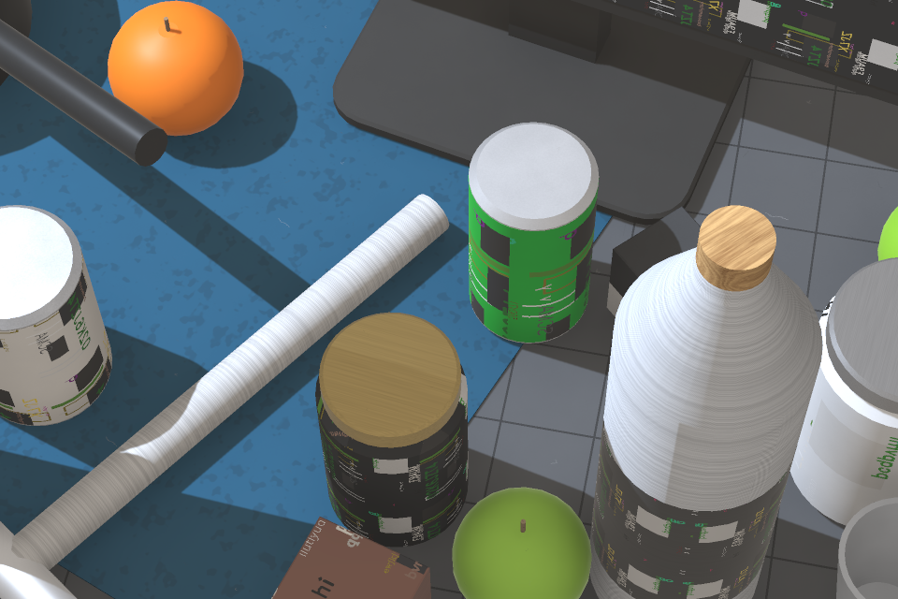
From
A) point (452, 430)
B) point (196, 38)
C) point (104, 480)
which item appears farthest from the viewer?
point (196, 38)

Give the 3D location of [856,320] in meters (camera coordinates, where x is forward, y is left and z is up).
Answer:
(1.001, -0.193, -0.010)

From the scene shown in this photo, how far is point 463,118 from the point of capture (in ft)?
4.005

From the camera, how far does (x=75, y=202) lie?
120.6 centimetres

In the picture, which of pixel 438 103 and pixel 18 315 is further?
pixel 438 103

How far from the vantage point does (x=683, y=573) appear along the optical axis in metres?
0.993

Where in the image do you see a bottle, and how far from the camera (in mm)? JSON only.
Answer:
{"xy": [702, 416], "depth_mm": 865}

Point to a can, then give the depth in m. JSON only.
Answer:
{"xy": [531, 230], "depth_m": 1.053}

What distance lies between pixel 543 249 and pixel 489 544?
0.500 ft

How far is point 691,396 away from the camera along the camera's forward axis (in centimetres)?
86.1

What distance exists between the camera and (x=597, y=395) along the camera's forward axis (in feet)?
3.739

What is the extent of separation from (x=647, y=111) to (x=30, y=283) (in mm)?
380

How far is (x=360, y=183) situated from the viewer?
1.210m

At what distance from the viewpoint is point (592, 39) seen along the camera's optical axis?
4.009ft

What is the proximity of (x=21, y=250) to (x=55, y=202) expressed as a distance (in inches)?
5.91

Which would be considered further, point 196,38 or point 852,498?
point 196,38

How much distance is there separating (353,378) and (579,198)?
0.152 m

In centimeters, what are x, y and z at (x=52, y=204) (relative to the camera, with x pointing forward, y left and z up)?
(120.5, 22.6, 5.4)

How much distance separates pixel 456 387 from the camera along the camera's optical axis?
39.34 inches
